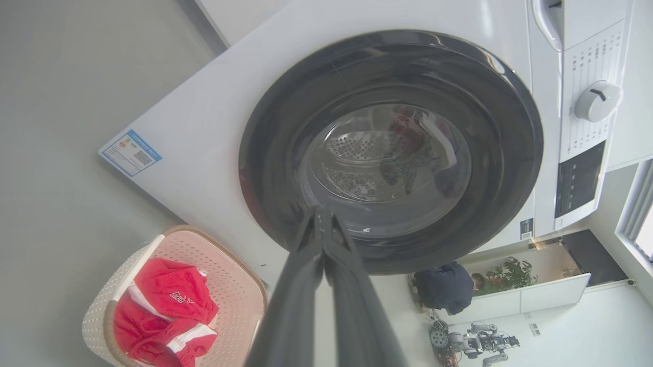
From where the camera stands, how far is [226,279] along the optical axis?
55.2cm

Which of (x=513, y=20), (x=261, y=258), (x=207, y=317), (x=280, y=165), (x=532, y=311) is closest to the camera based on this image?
(x=513, y=20)

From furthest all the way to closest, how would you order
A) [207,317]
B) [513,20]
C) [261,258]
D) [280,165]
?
[261,258] > [207,317] > [280,165] > [513,20]

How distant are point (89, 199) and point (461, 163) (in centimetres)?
65.3

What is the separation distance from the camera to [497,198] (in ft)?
1.302

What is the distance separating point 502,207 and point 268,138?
15.30 inches

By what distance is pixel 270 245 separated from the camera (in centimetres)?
60.1

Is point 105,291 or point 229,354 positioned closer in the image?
point 105,291

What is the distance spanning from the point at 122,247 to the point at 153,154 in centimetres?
19.4

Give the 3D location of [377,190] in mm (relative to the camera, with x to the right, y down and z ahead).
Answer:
(99, -10, 484)

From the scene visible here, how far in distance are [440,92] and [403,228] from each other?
27.9cm

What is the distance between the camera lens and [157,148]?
42.7cm

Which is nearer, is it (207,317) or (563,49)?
(563,49)

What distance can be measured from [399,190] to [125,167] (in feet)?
1.729

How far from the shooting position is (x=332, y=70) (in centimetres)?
29.1

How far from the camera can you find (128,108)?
0.569 metres

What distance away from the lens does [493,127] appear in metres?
0.325

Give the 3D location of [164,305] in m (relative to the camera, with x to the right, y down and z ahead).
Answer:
(-0.284, 0.193, 0.431)

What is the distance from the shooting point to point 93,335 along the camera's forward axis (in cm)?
31.6

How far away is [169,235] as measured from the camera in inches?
16.38

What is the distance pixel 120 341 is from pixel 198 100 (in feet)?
1.273

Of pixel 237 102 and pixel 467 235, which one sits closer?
pixel 237 102

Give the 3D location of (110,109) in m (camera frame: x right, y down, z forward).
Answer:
(-0.472, -0.188, 0.530)
